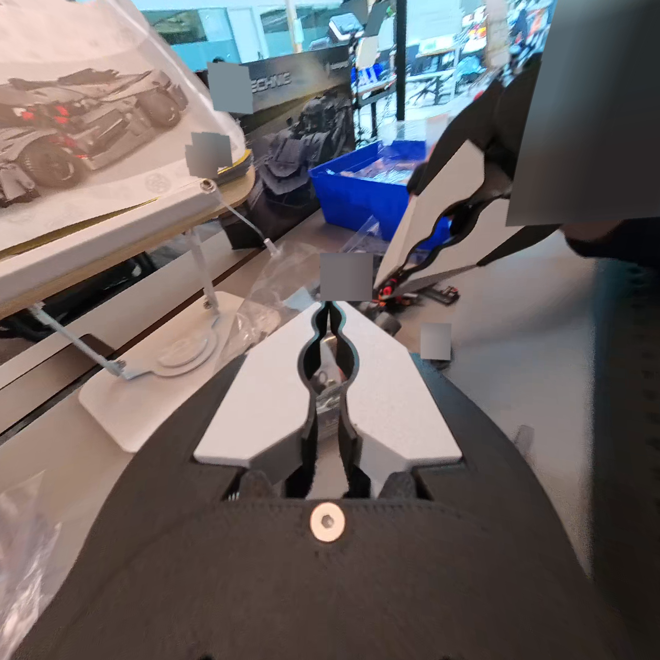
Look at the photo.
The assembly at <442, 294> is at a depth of 352 millimetres.
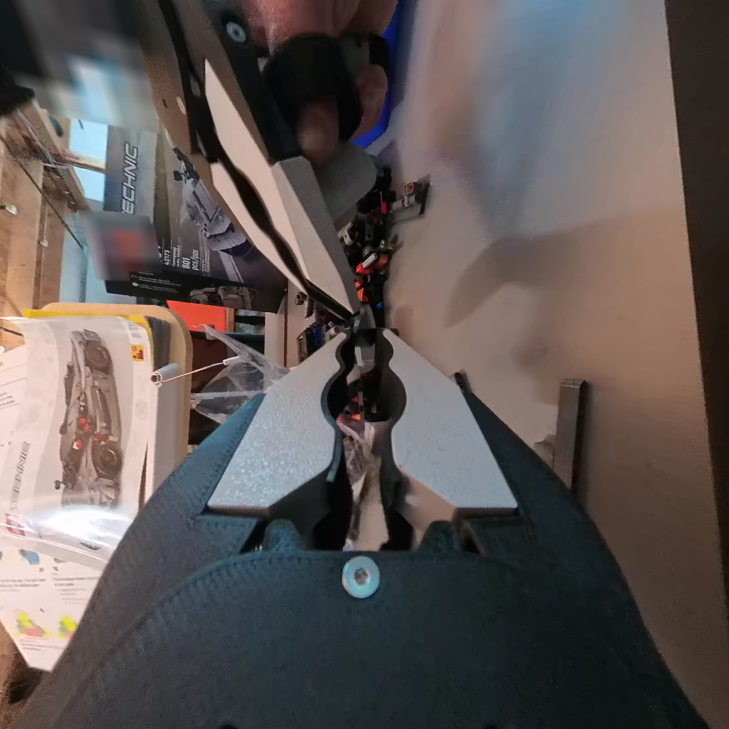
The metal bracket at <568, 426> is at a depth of 134 millimetres.
